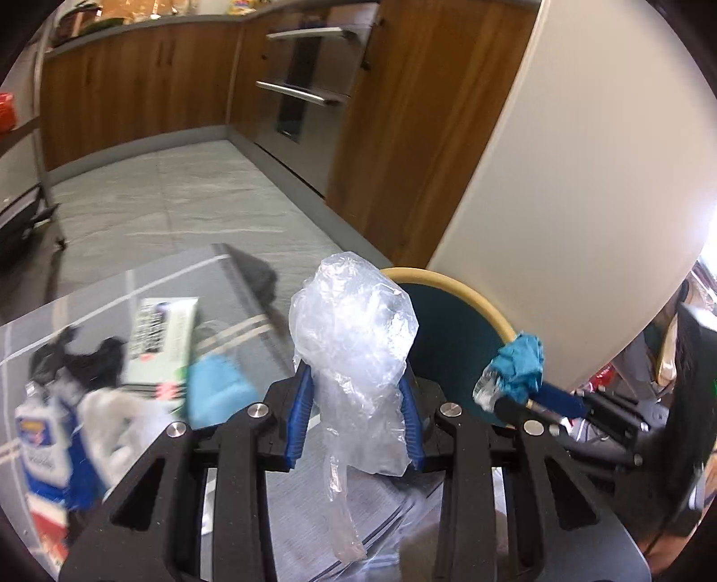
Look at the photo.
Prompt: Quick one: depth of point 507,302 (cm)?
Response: approx. 34.2cm

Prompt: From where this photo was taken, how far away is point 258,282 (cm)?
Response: approx. 43.6cm

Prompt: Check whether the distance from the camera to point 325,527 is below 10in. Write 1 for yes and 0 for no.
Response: 1

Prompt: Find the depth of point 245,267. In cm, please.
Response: approx. 40.9cm

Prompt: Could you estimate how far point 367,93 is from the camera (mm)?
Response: approx. 518mm

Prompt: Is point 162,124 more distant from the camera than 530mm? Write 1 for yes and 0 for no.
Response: 1

